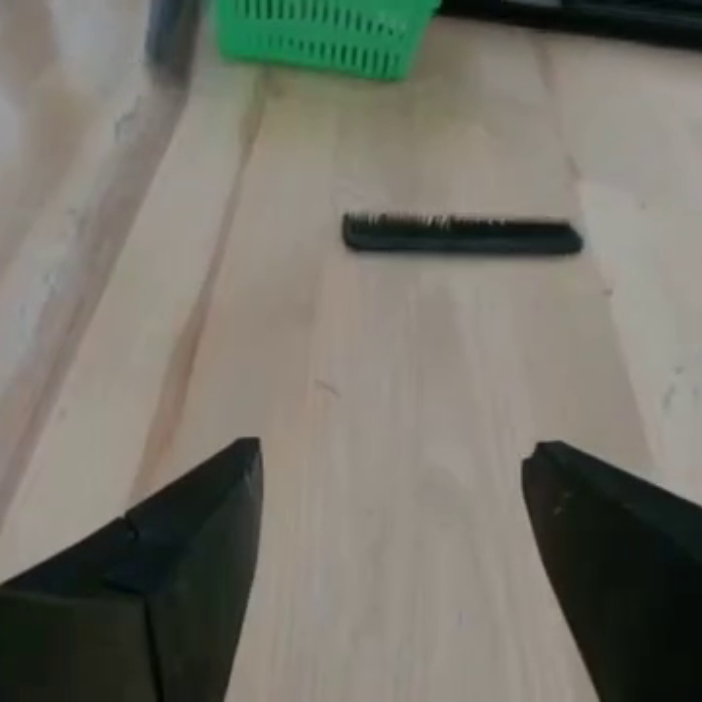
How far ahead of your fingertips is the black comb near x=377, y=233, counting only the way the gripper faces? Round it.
About 9 in, forward only.
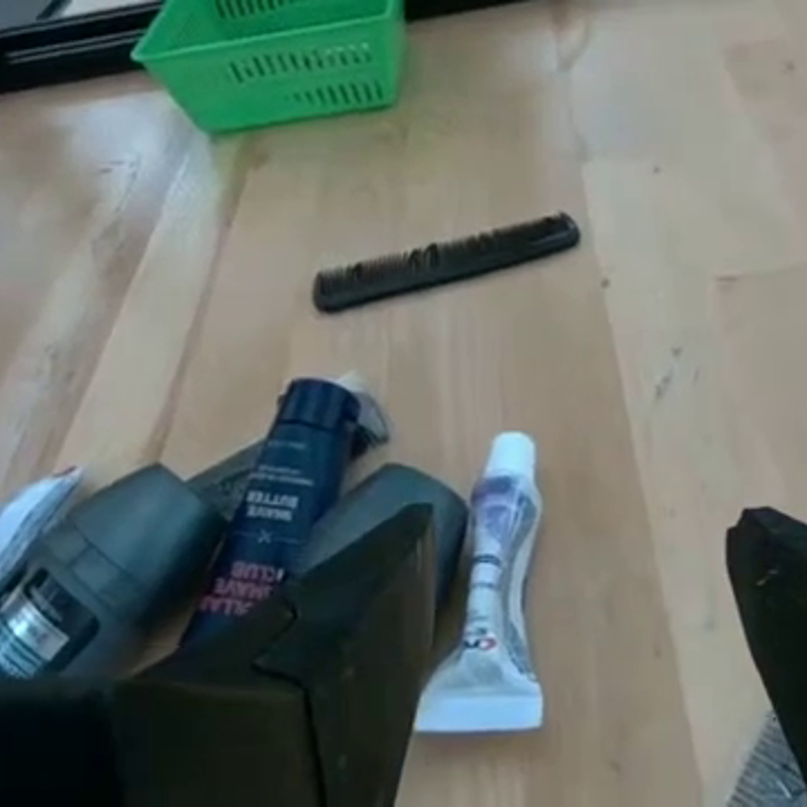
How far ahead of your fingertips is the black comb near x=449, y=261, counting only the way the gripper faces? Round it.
About 10 in, forward only.
